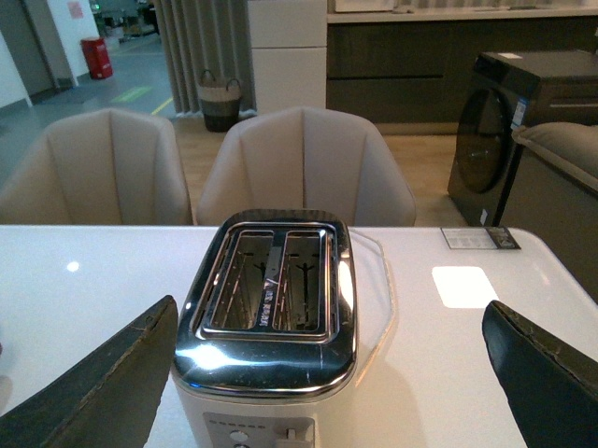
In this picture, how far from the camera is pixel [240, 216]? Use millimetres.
It's 440 mm away.

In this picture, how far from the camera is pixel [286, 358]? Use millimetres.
273 mm or so.

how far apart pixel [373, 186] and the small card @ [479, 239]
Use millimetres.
That's roughly 260 mm.

